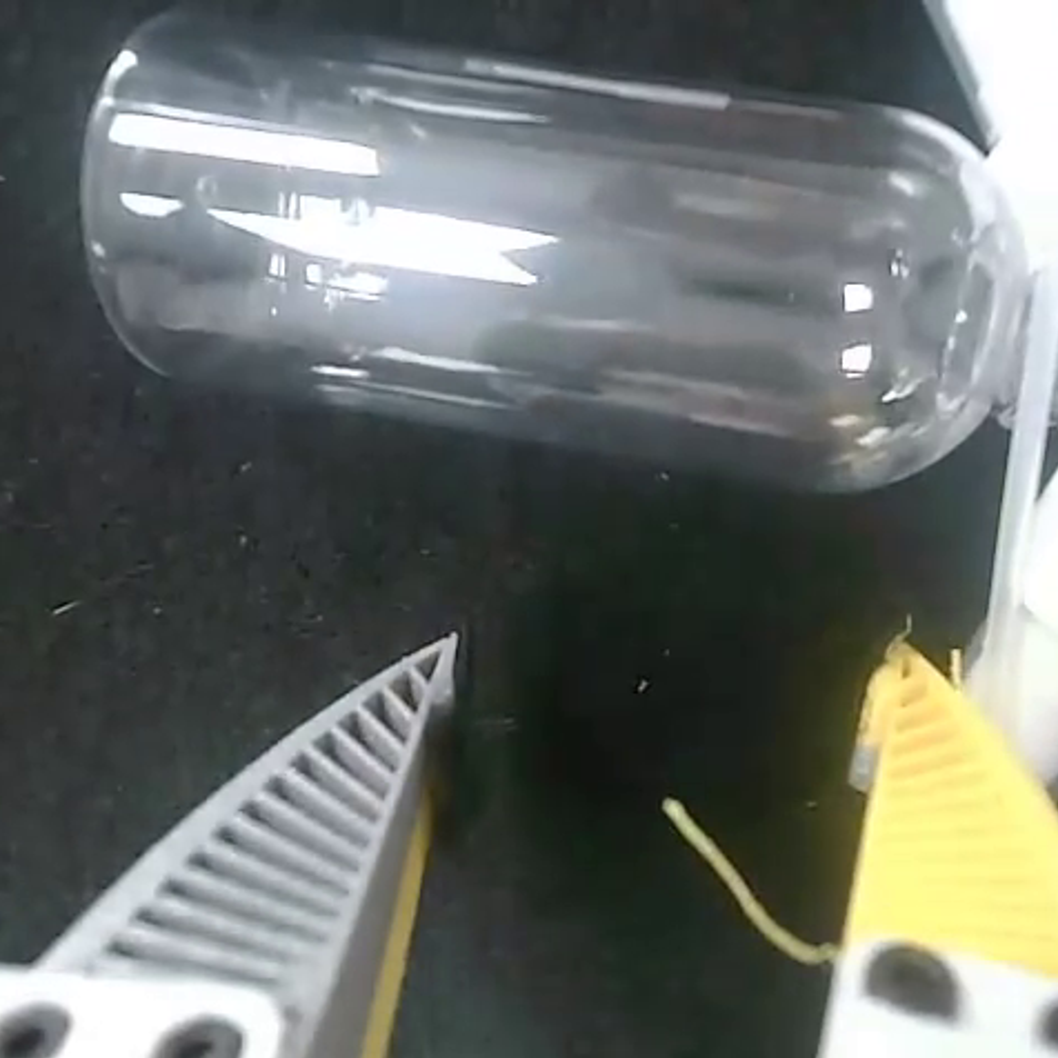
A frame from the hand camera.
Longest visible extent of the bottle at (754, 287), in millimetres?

Tip to tip, the bottle at (754, 287) measures about 103 millimeters.

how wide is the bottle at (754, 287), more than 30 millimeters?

Yes.

